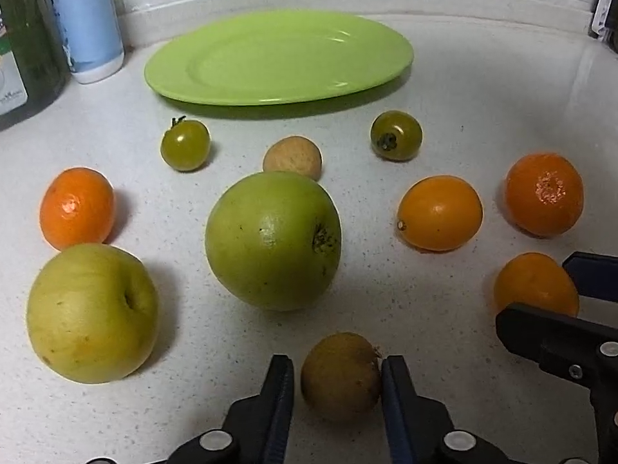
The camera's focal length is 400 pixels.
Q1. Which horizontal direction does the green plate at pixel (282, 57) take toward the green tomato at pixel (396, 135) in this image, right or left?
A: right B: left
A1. A

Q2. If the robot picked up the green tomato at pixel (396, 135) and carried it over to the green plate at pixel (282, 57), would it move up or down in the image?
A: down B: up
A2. B

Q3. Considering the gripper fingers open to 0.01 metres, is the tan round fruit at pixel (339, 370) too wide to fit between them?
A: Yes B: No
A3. A

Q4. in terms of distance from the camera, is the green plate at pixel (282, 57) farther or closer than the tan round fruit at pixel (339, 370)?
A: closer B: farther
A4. B

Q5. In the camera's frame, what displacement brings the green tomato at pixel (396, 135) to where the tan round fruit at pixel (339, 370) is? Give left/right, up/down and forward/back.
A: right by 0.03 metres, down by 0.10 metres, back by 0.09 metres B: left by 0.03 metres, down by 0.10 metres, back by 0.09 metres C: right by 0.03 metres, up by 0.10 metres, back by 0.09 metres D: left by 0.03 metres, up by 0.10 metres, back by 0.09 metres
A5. B

